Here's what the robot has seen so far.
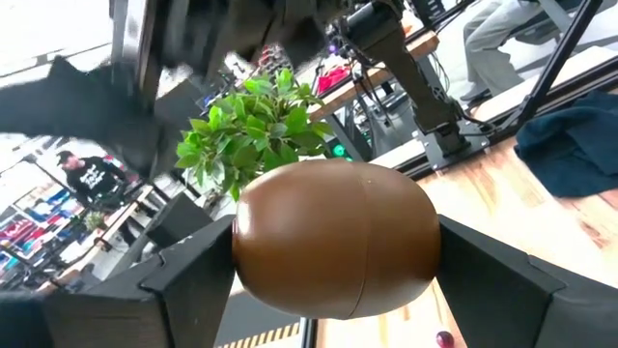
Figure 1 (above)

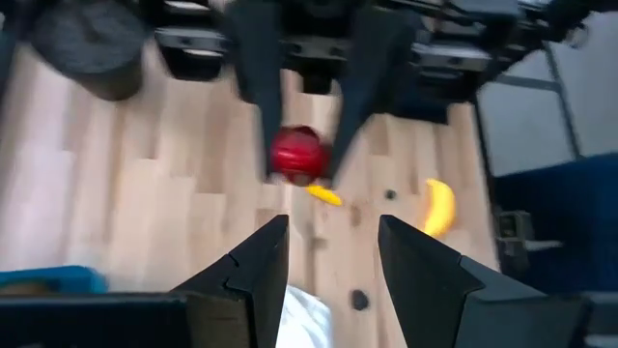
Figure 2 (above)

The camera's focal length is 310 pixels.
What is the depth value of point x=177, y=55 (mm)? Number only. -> 182
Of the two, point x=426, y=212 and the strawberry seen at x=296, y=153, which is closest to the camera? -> strawberry seen at x=296, y=153
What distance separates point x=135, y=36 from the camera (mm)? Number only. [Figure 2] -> 370
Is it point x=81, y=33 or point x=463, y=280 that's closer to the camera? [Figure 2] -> point x=463, y=280
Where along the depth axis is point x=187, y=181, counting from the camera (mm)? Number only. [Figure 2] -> 429
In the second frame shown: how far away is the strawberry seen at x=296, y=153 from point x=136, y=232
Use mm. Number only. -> 362
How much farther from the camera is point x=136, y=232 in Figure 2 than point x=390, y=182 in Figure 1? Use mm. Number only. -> 309
